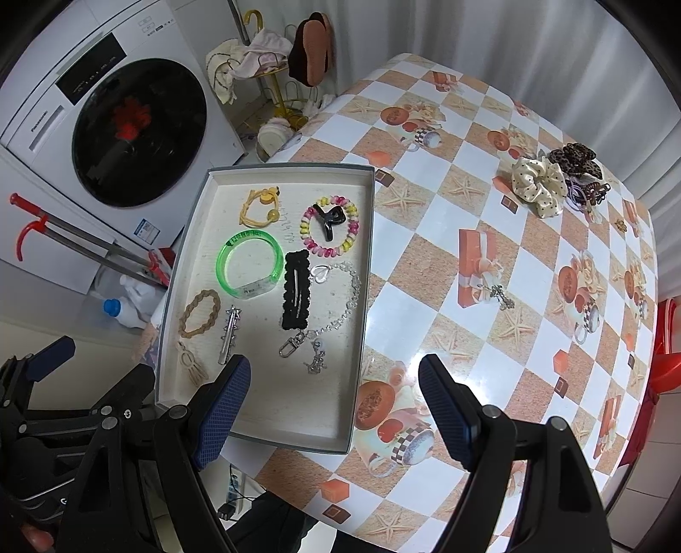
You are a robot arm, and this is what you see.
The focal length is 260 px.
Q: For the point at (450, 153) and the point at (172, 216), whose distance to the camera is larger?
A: The point at (172, 216) is further.
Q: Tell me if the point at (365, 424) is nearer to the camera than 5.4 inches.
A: no
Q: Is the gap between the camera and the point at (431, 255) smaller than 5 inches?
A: no
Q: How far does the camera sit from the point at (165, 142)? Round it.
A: Approximately 25 inches.
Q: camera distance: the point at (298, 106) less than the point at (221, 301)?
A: no
